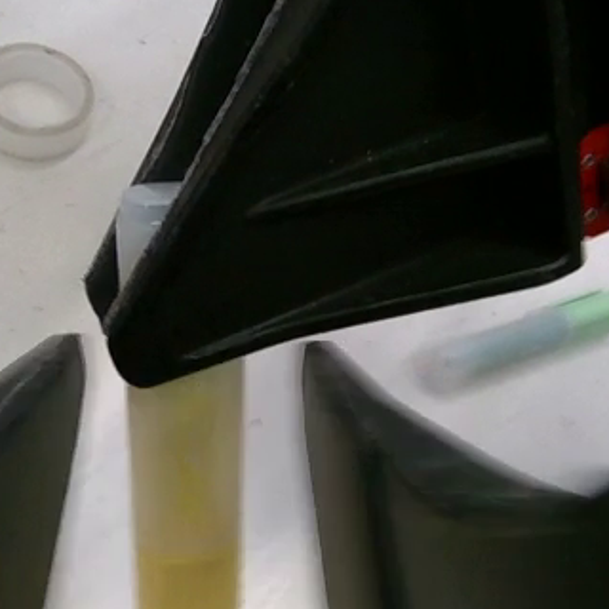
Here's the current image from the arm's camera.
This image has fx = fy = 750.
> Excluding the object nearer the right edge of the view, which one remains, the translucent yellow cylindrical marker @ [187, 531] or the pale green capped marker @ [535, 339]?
the translucent yellow cylindrical marker
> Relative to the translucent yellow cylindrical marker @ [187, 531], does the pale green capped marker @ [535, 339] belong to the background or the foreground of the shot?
the background
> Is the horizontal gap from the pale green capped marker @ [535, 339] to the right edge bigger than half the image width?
no
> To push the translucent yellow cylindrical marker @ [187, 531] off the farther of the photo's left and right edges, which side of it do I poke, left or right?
left
